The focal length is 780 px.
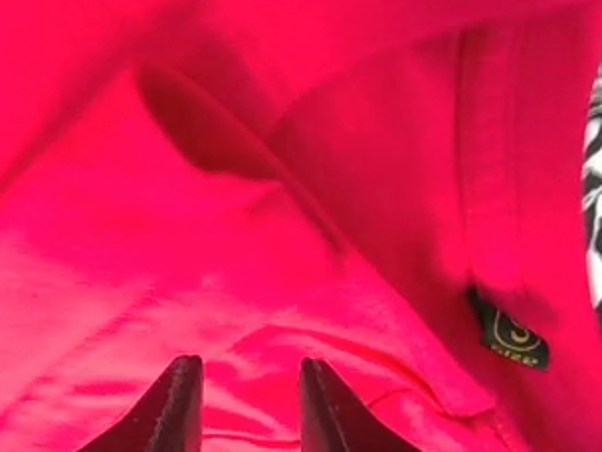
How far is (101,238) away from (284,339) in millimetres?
48

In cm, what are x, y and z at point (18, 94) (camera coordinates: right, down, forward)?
(-5.6, -2.6, 15.2)

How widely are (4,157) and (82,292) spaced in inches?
1.28

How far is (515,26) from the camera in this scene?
13.7 cm

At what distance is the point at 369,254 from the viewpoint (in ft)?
0.524

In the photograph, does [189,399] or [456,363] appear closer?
[189,399]

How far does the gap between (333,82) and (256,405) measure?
0.275 feet

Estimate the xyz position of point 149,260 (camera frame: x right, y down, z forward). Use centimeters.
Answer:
(-3.2, 0.7, 16.0)

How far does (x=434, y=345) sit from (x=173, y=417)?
0.248 ft

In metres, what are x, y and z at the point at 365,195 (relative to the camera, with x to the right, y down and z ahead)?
(0.013, -0.006, 0.157)

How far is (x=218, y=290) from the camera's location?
165mm

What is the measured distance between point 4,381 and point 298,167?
0.298 ft

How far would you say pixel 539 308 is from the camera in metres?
0.171

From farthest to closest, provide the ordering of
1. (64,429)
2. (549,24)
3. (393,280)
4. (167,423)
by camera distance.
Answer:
(64,429), (393,280), (549,24), (167,423)

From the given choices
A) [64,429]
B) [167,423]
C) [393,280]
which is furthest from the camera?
[64,429]

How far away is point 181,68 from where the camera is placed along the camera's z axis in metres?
0.145

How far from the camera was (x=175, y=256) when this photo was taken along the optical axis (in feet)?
0.524

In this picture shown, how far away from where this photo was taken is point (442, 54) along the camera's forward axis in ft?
0.469

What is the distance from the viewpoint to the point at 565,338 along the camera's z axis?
176mm

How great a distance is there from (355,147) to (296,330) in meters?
0.046

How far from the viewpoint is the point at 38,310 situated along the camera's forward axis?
0.167m

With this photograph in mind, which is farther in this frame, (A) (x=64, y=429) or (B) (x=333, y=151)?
(A) (x=64, y=429)
